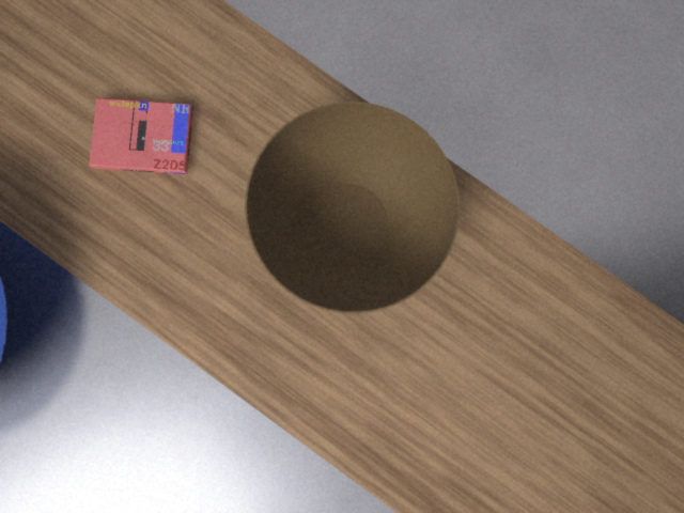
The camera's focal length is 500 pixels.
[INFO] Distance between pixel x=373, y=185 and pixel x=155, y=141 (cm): 14.2 cm
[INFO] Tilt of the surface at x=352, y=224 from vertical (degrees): 90 deg
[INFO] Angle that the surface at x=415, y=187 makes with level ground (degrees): 55 deg
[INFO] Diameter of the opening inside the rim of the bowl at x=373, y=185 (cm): 11.2 cm
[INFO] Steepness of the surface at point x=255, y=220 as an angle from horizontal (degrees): 77 deg
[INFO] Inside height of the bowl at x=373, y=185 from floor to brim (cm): 5.7 cm
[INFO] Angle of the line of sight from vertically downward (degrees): 6 deg
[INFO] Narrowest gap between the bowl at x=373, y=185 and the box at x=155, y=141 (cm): 6.3 cm
